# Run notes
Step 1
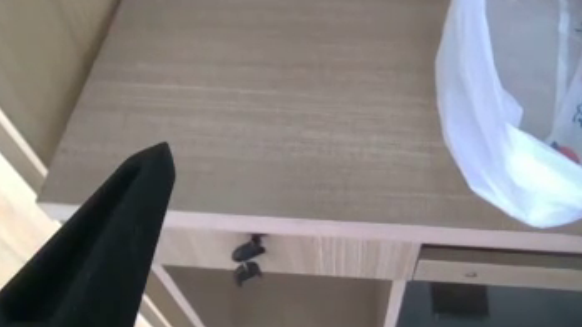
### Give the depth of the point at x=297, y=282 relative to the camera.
~1.018 m

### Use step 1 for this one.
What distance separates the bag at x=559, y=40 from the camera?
~0.525 m

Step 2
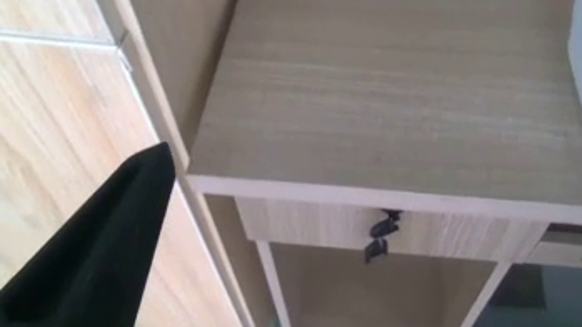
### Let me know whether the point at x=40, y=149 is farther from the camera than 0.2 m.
Yep

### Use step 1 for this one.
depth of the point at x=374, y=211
~0.430 m

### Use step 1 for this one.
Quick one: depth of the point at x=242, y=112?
~0.497 m

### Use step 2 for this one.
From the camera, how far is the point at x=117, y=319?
~0.102 m

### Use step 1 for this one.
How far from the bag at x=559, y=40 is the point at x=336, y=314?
~0.625 m

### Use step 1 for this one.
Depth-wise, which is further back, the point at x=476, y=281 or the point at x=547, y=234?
The point at x=476, y=281

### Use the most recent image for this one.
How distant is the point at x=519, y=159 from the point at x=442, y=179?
~0.069 m

